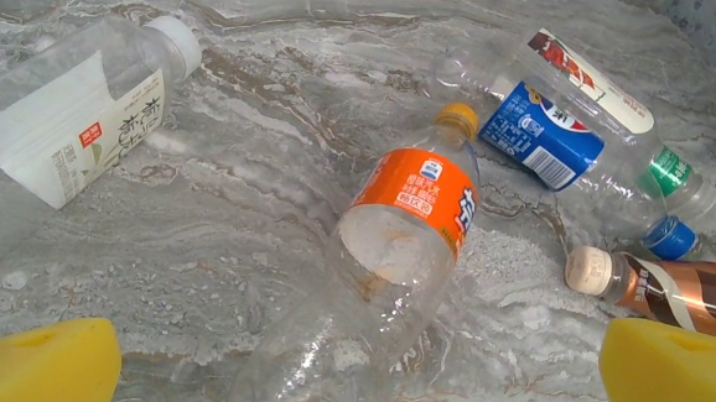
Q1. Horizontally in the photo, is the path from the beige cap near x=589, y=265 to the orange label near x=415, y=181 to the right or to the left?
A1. left

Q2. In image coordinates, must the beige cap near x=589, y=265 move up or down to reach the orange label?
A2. up

